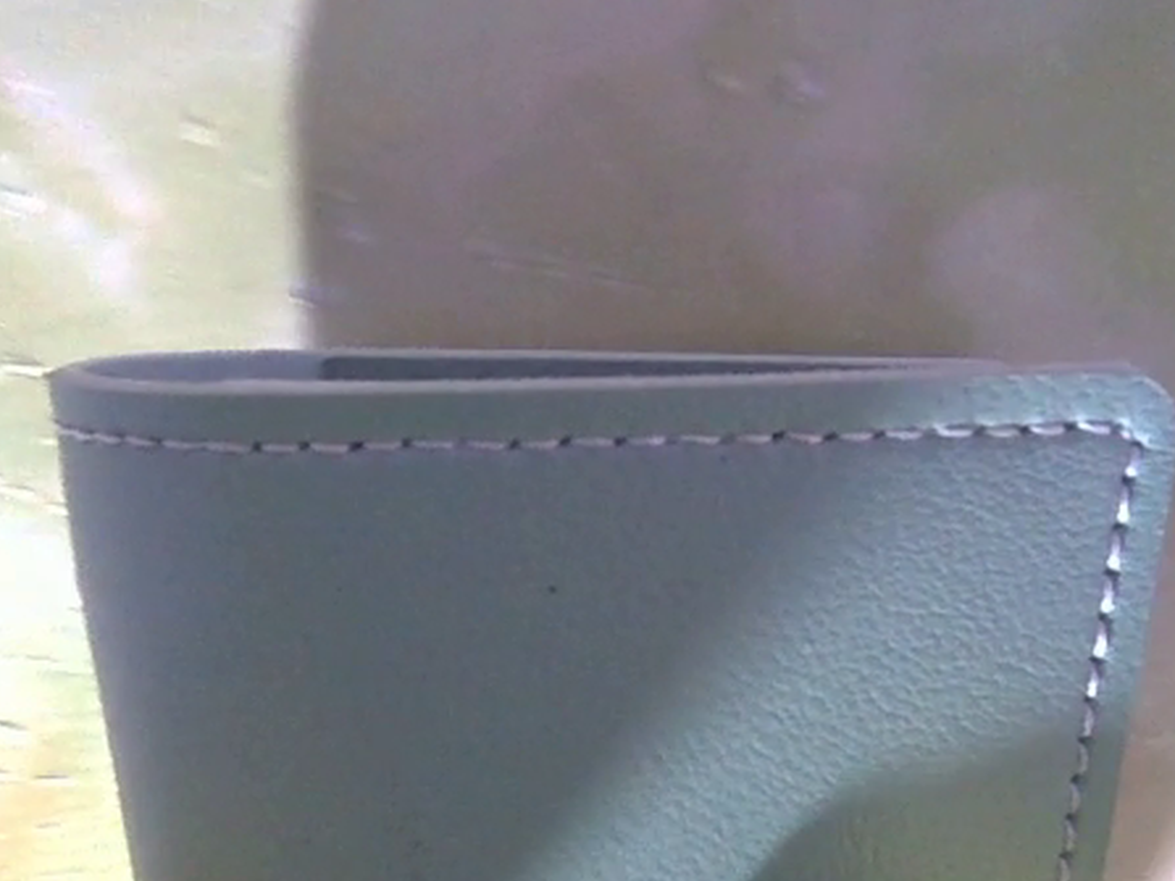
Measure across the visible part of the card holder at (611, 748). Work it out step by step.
Real size: about 6.6 cm
Edge pixels: (116, 771), (1118, 771)
Size in pixels = 1118 - 116 = 1002 px
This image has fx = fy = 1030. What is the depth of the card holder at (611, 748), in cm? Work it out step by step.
Depth = focal length * real size / size in pixels = 1030 * 6.6 / 1002 = 6.8 cm
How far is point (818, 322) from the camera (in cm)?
8.6
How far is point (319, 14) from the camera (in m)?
0.079
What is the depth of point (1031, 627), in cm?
6.2
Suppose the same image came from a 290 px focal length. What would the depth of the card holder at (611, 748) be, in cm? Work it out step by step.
Depth = focal length * real size / size in pixels = 290 * 6.6 / 1002 = 1.9 cm
